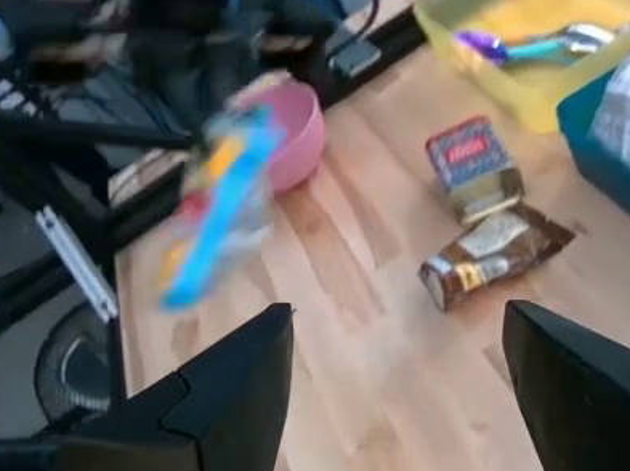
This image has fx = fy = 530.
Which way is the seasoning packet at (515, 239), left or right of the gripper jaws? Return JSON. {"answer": "right"}
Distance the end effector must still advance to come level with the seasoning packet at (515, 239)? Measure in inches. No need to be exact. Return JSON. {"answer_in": 13}
